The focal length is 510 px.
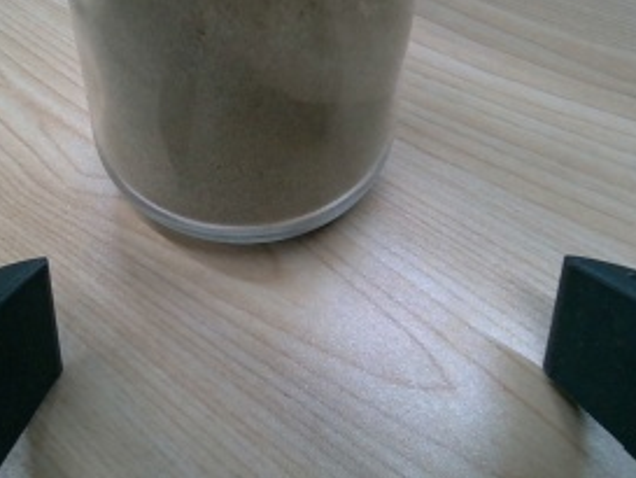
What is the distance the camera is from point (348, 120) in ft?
0.401

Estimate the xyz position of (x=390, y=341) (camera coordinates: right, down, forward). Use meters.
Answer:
(0.019, 0.027, 0.139)

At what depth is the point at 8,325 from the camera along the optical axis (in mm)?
72

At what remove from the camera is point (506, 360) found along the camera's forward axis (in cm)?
14.0

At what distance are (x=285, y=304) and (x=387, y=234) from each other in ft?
0.133

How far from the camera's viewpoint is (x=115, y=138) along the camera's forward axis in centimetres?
12.4

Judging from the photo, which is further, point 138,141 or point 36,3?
point 36,3

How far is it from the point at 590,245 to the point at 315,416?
0.333ft

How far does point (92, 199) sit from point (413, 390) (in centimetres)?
11.0

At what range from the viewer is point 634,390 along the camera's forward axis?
87mm

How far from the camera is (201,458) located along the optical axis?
0.115m

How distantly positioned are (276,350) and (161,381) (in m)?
0.030

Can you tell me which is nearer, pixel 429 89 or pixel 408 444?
pixel 408 444

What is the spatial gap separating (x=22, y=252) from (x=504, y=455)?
13.9cm

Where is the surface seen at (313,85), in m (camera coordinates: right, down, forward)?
(-0.001, -0.033, 0.108)

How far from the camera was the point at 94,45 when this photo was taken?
0.105 metres

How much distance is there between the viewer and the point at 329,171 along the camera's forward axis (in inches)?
5.20

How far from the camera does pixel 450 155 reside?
0.183m

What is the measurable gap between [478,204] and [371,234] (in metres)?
0.038

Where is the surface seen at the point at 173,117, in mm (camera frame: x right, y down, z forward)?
(-32, -27, 109)

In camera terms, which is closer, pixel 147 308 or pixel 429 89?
pixel 147 308
